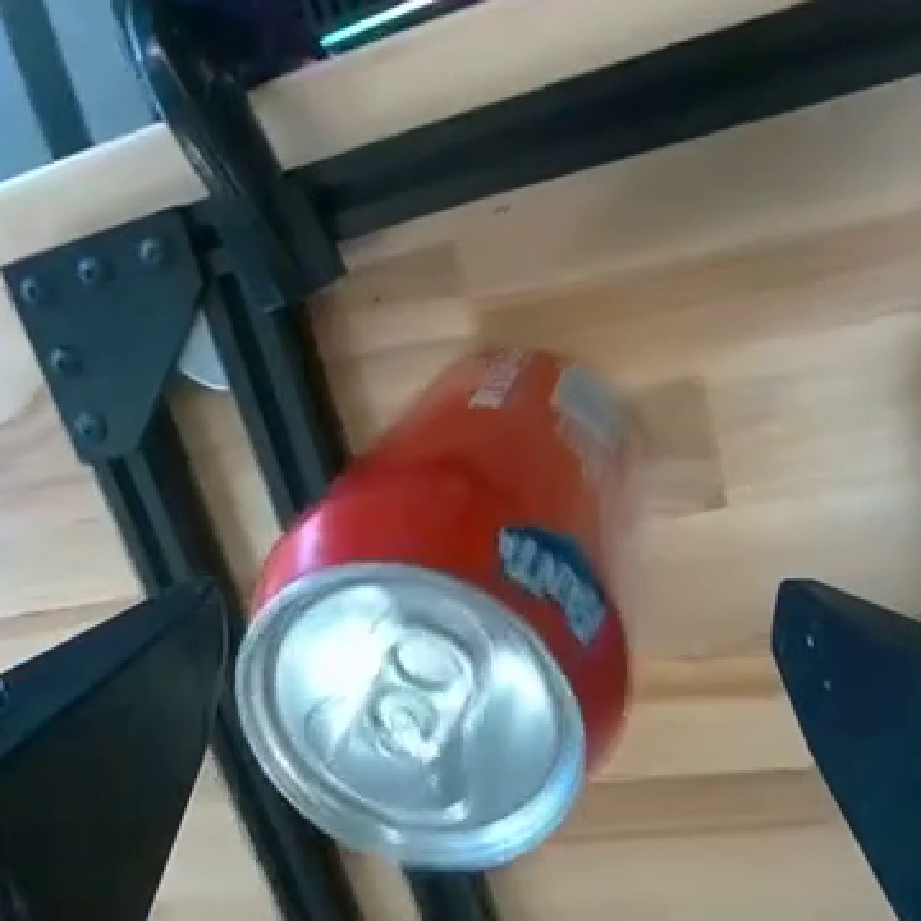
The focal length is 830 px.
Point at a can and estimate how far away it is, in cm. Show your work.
Location: (436, 651)
Edge pixels: (251, 611), (620, 611)
Span in the image = 620 − 251 = 369 px
Actual span ≈ 5.6 cm
Depth = focal length × actual span ÷ span in the image = 830 × 5.6 ÷ 369 = 12.6 cm
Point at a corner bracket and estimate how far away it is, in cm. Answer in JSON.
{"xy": [116, 333], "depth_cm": 22.8}
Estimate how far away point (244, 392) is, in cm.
22.9
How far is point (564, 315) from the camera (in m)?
0.220
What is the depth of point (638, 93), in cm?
18.7
